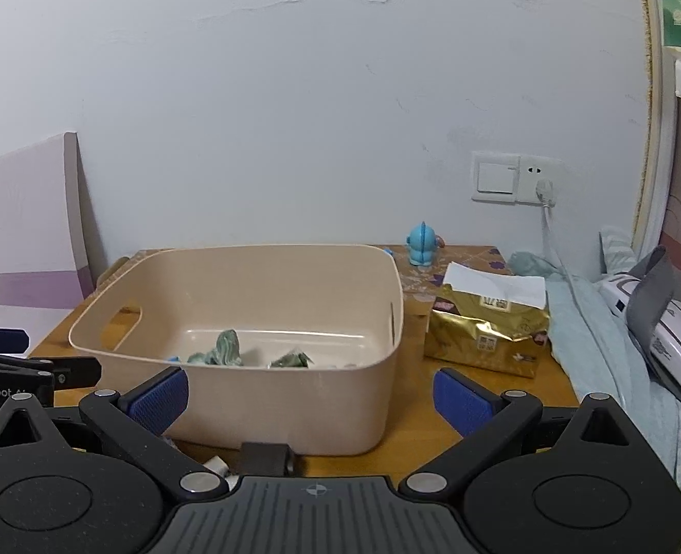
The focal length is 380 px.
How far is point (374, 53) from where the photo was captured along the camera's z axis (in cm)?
55.9

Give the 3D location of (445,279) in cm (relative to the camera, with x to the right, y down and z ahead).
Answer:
(12.4, 0.3, 44.3)

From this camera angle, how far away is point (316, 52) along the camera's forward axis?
56.3 cm

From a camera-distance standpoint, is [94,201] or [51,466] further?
[94,201]

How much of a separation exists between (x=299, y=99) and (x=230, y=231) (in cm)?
28.9

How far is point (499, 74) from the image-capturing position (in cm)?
55.4

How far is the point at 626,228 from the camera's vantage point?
2.146ft

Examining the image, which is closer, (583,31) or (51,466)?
(51,466)

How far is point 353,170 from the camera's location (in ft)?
2.16

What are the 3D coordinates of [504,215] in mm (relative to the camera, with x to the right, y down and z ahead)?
(310, -116, 672)

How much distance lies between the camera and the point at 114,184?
0.69 m

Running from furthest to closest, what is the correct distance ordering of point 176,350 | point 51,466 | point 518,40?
1. point 518,40
2. point 176,350
3. point 51,466

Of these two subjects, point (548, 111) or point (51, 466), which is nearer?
point (51, 466)

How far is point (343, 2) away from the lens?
0.52 m

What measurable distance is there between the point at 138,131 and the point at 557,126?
31.31 inches

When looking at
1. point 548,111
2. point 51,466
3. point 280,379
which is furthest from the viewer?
point 548,111

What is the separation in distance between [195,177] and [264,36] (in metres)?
0.29

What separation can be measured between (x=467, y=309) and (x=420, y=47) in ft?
1.45

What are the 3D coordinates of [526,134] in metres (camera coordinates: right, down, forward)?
(0.337, -0.254, 0.597)

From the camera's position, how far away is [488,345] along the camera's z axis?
37.9 cm

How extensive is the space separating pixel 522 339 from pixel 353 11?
21.70 inches

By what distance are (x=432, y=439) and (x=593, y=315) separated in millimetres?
301

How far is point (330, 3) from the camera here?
1.707 feet
